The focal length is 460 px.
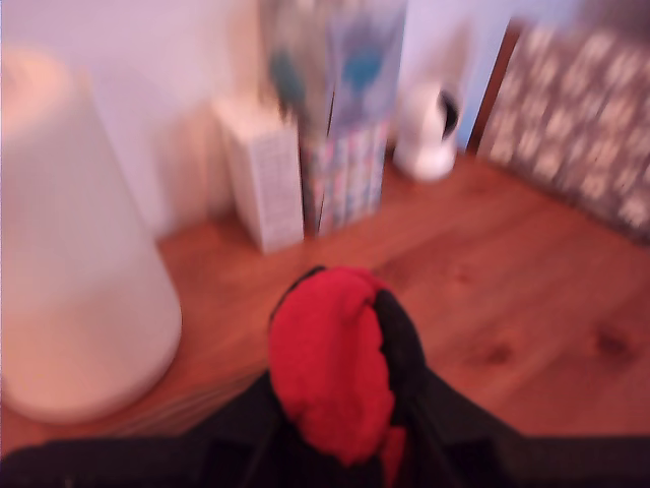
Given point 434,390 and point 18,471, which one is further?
point 434,390

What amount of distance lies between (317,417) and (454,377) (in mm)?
349

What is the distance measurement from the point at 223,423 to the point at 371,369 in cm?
2.8

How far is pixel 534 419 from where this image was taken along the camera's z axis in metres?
0.38

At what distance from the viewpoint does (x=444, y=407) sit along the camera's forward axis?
8.6 cm

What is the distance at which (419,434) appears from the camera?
0.08 metres

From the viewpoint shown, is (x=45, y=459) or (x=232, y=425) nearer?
(x=45, y=459)

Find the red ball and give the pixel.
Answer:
(335,362)

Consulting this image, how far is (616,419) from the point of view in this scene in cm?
37.4

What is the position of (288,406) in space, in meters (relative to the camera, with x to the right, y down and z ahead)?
(-0.007, 0.029, 0.085)

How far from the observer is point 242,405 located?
3.51 inches

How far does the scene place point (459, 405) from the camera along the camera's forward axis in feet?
0.29

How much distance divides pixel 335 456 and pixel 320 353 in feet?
0.06

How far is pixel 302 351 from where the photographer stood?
8.5 centimetres

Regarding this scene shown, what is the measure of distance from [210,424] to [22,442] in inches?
15.00

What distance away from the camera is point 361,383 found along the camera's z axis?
0.276ft

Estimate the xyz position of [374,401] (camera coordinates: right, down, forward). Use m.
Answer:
(0.008, 0.028, 0.083)
